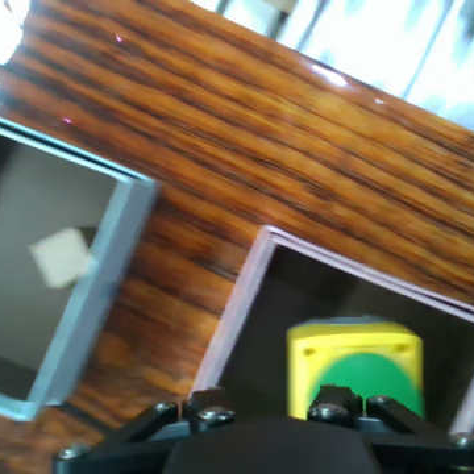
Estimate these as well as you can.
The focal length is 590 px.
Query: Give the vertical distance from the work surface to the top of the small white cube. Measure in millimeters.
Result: Approximately 37 millimetres.
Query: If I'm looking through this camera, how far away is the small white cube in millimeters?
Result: Approximately 363 millimetres.
